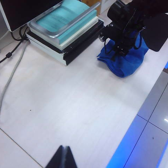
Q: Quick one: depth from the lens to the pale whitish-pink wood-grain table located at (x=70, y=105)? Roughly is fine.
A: Roughly 54 centimetres.
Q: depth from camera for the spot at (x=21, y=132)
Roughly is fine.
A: Roughly 48 centimetres.
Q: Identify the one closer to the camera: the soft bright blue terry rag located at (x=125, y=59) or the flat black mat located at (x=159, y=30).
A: The soft bright blue terry rag.
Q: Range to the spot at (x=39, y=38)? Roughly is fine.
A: Roughly 65 centimetres.
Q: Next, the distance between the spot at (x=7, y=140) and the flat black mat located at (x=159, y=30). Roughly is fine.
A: Roughly 81 centimetres.
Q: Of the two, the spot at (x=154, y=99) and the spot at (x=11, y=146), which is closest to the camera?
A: The spot at (x=11, y=146).
